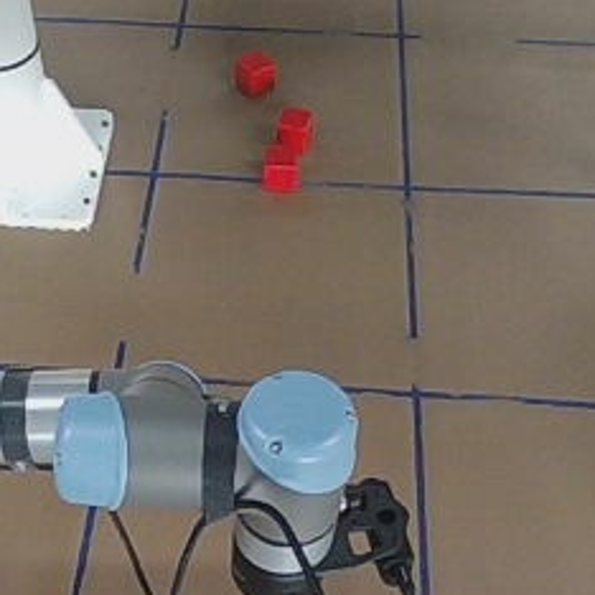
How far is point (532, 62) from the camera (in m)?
1.650
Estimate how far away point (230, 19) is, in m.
1.719
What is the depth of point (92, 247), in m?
1.390
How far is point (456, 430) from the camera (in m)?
1.206
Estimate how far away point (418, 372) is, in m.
1.261
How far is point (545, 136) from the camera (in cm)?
154.1
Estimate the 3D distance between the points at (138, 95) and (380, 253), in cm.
52.9
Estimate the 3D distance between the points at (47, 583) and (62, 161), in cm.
67.1
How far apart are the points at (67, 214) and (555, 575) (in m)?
0.854
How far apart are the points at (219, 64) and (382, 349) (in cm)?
67.8
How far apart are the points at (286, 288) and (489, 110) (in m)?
0.536
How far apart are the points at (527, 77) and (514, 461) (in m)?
0.799
